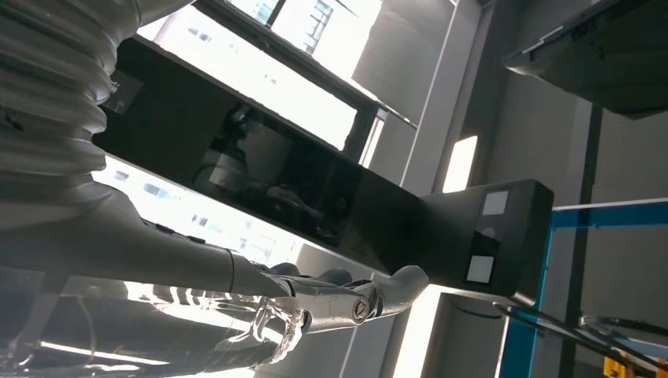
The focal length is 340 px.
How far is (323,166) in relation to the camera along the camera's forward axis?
512mm

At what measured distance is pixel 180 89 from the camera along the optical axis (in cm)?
42.5

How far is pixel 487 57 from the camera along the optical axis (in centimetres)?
361.0

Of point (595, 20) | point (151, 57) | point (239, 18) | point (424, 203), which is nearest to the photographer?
point (151, 57)

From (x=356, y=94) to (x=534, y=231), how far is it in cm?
292.2

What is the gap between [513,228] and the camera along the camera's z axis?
16.37 inches

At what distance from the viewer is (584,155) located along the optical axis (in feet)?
6.836

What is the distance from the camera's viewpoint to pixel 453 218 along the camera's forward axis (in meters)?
0.506

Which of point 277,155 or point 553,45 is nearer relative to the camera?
point 277,155

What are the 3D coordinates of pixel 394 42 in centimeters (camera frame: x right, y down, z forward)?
(61.5, -151.4, 340.8)

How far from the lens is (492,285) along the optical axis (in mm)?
403

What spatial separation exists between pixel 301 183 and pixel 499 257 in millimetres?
279

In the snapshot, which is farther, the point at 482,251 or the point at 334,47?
the point at 334,47

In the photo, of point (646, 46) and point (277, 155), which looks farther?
point (646, 46)

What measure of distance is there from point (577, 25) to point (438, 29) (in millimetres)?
3159

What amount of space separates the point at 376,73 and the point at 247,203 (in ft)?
10.222

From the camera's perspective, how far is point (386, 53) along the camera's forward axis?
3362mm

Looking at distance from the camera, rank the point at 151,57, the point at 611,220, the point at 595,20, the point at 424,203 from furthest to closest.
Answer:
the point at 611,220, the point at 595,20, the point at 424,203, the point at 151,57

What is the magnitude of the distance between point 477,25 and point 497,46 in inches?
16.46

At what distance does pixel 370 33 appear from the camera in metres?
3.296

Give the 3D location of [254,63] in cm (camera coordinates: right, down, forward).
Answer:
(-64.8, -106.2, 276.8)

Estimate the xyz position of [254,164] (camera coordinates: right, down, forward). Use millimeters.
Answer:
(-108, -38, 464)

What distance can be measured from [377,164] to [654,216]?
2.108 m
